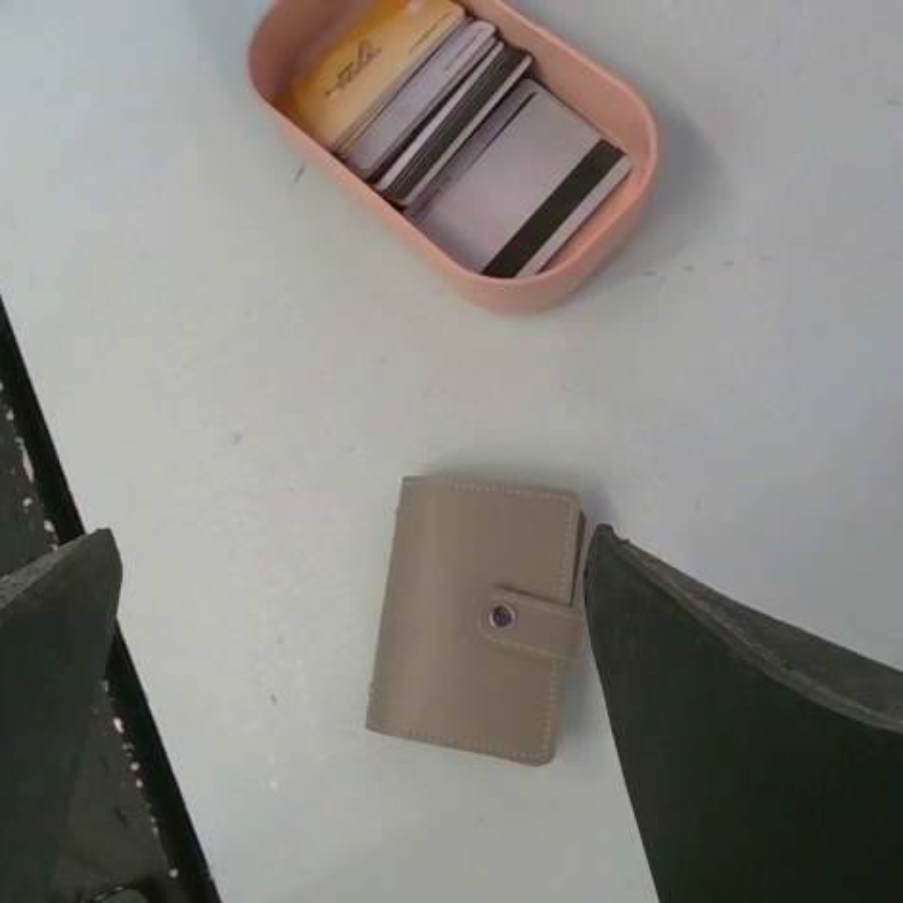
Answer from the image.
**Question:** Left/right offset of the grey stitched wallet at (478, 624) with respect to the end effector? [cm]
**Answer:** right: 4.8cm

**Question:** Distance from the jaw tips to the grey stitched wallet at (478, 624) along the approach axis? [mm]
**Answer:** 70mm

